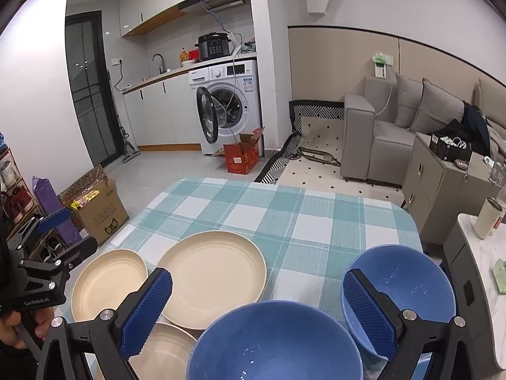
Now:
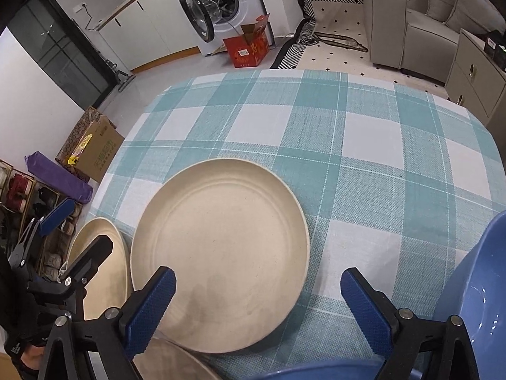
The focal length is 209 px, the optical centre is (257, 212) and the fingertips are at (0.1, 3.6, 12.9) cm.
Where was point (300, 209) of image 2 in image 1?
[264, 262]
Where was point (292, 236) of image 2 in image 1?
[257, 276]
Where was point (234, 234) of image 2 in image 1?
[222, 274]
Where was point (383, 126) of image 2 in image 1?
[321, 221]
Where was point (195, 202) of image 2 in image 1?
[200, 254]
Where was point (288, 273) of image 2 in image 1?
[252, 296]
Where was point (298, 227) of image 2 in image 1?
[261, 271]
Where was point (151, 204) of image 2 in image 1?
[170, 251]
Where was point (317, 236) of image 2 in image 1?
[271, 277]
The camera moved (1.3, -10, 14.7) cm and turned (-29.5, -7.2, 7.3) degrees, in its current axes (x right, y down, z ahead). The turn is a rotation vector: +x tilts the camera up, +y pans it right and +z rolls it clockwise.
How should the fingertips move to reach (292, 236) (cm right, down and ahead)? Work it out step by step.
In image 1: (257, 276)
Lens distortion: small
Corrected for the turn = (257, 276) rotated by (29.5, 7.2, -7.3) degrees = (285, 164)
Disparity in y = 164 - 236 = -72 px
Pixels from centre = 164 - 212 = -48 px
Depth = (focal length * move down - pixels from centre * move ahead) / disparity = (209 * (-10) - (-48) * 14.7) / (-72) = (-2090 - (-705.6)) / (-72) = -1384.4 / (-72) = 19.2 cm
Right of the camera = (x - centre x) * depth / focal length = (292 - 257) * 19.2 / 209 = 3.2 cm
Down from the camera = (y - centre y) * depth / focal length = (236 - 212) * 19.2 / 209 = 2.2 cm
Offset = (right, down, depth) - fingertips = (3.2, 2.2, 19.2) - (0.1, 3.6, 12.9) = (3.1, -1.4, 6.3) cm
Would the fingertips close on that exact spot? no
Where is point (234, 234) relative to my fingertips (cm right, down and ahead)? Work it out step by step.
In image 1: (222, 274)
Lens distortion: small
Corrected for the turn = (222, 274) rotated by (29.5, 7.2, -7.3) degrees = (251, 166)
Disparity in y = 166 - 234 = -68 px
Pixels from centre = 166 - 212 = -46 px
Depth = (focal length * move down - pixels from centre * move ahead) / disparity = (209 * (-10) - (-46) * 14.7) / (-68) = (-2090 - (-676.2)) / (-68) = -1413.8 / (-68) = 20.8 cm
Right of the camera = (x - centre x) * depth / focal length = (234 - 257) * 20.8 / 209 = -2.3 cm
Down from the camera = (y - centre y) * depth / focal length = (234 - 212) * 20.8 / 209 = 2.2 cm
Offset = (right, down, depth) - fingertips = (-2.3, 2.2, 20.8) - (0.1, 3.6, 12.9) = (-2.4, -1.4, 7.9) cm
Would the fingertips close on that exact spot? no
